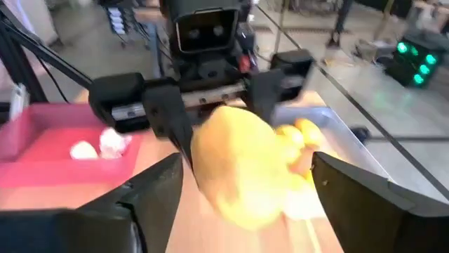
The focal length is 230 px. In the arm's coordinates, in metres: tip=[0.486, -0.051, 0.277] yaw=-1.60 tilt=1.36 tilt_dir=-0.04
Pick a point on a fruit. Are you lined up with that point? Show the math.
Fruit: pixel (241, 172)
Where the gripper would land if lowered straight down: (244, 173)
Offset right in the picture ≈ -0.001 m
Offset up in the picture ≈ 0.001 m
Picture right, in the arm's axes = (cos(yaw), sin(yaw)) = (cos(-1.60), sin(-1.60)) = (-0.029, -1.000)
Picture up, in the arm's axes = (-sin(yaw), cos(yaw)) = (1.000, -0.029)
Move = offset right · picture right + offset up · picture up = -0.001 · (-0.029, -1.000) + 0.001 · (1.000, -0.029) = (0.001, 0.001) m
New position = tip + move = (0.486, -0.051) + (0.001, 0.001) = (0.487, -0.050) m
Distance to move = √(0.001² + 0.001²) = 0.001 m
Lined up (within 0.02 m)? 0.001 < 0.02, so yes
